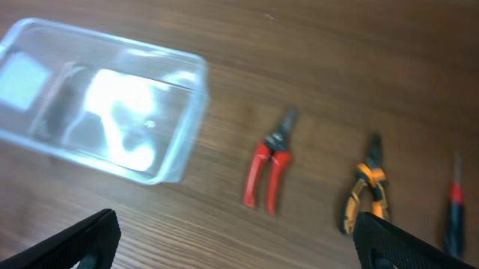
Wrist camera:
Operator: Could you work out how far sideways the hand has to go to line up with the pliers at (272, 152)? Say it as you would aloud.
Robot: Right: five centimetres
